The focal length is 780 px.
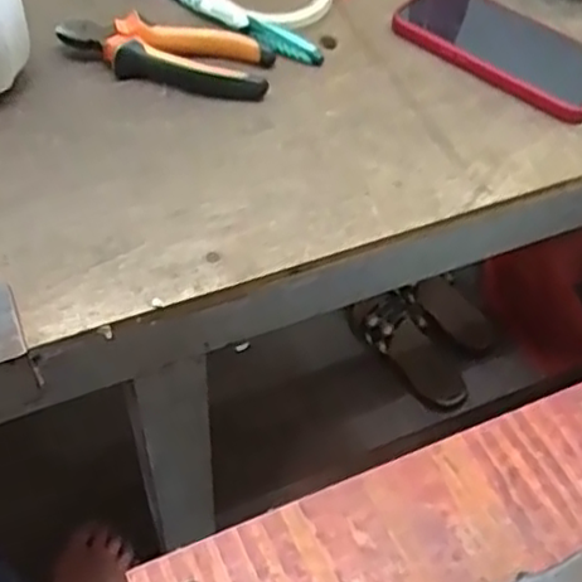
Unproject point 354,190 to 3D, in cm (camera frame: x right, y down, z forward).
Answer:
(4.0, -6.4, 49.8)

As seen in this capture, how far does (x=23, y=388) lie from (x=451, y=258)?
28.7 centimetres

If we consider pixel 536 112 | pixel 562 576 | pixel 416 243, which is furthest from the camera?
pixel 536 112

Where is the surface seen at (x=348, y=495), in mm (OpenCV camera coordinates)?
(31, 109, 421)

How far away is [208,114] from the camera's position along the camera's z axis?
0.53 meters

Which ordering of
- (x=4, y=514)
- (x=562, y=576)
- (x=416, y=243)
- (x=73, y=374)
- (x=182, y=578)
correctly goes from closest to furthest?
(x=562, y=576), (x=182, y=578), (x=73, y=374), (x=416, y=243), (x=4, y=514)

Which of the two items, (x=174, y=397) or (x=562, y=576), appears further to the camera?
(x=174, y=397)

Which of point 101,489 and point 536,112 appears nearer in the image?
point 536,112

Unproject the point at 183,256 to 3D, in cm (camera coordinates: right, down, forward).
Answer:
(-6.4, -2.1, 46.6)

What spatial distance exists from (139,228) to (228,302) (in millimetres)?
71

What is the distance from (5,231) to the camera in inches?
18.12

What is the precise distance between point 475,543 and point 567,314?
81.3cm

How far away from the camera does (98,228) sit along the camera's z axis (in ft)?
1.52

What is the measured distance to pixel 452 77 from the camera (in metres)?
0.57

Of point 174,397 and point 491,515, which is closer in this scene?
point 491,515

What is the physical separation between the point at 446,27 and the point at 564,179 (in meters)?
0.37

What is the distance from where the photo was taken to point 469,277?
126.4 centimetres

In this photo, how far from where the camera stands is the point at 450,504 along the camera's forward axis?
16.56 inches

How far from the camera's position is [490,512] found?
0.42 meters

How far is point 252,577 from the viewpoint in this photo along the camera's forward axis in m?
0.39

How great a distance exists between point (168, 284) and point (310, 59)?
22.4cm

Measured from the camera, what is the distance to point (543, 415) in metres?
0.45

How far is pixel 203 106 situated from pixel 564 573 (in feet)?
1.21
